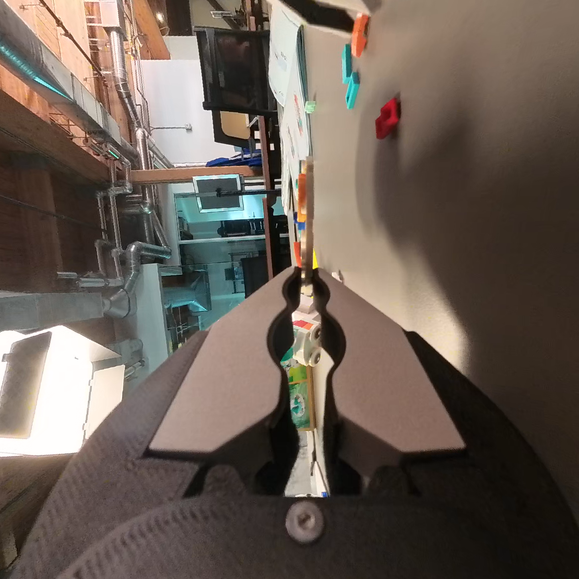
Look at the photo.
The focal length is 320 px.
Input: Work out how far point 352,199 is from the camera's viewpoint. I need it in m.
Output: 0.198 m
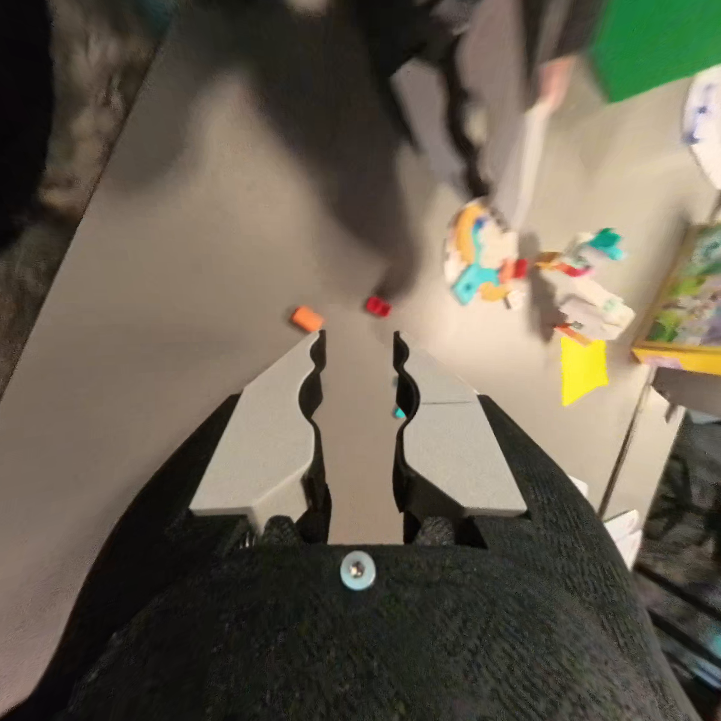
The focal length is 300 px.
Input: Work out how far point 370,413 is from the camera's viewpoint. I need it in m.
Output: 0.215 m
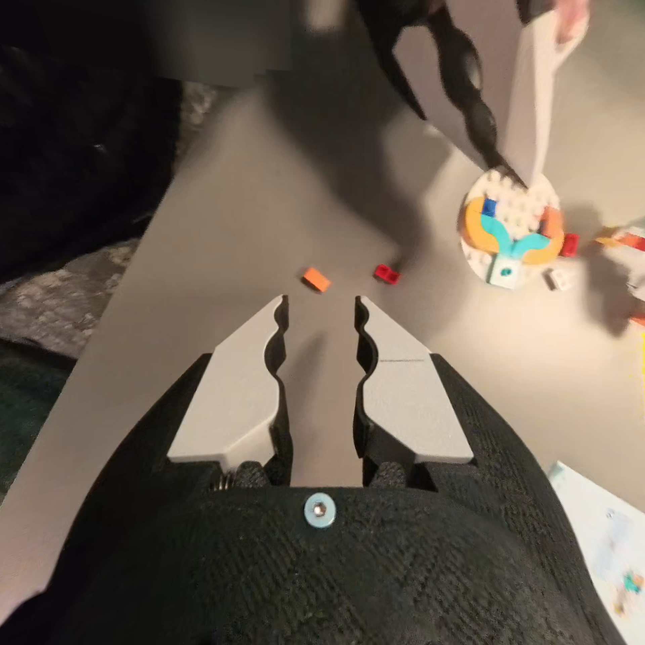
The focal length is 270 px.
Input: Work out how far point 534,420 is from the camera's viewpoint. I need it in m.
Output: 0.214 m
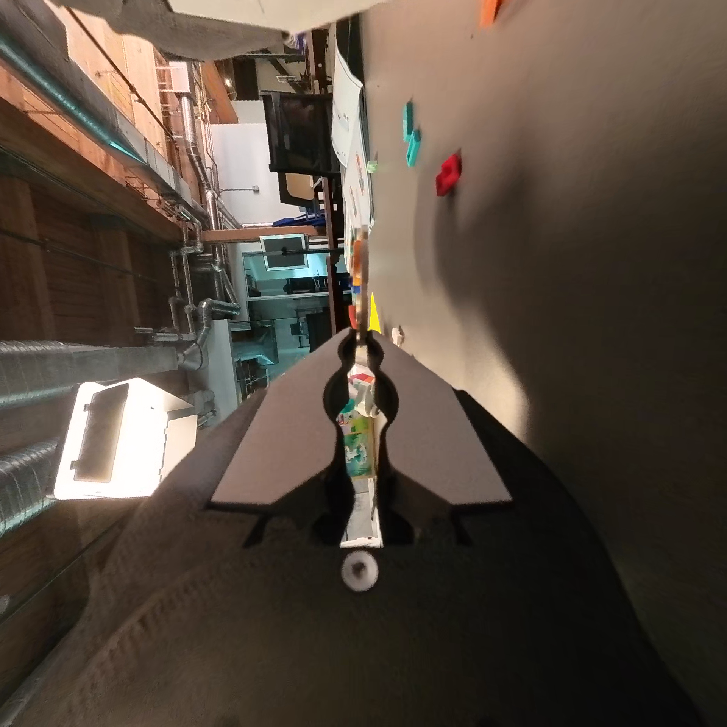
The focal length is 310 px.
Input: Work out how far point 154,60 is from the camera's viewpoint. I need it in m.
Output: 4.786 m
